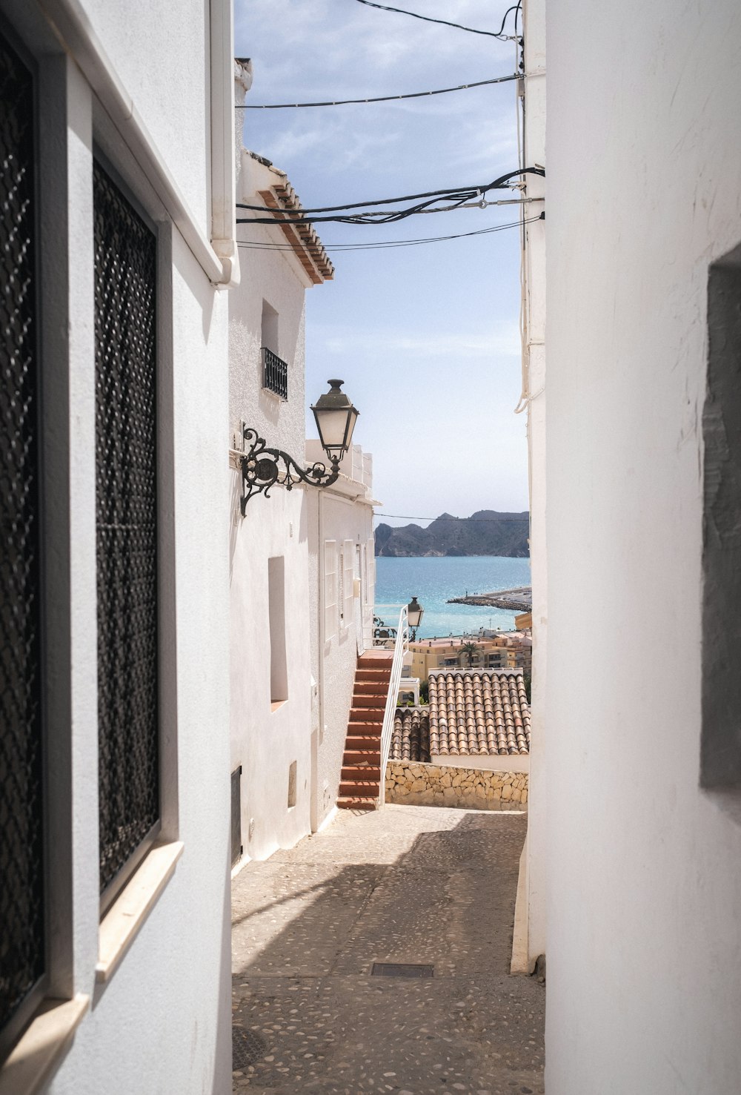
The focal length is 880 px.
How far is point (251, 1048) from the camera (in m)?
4.97
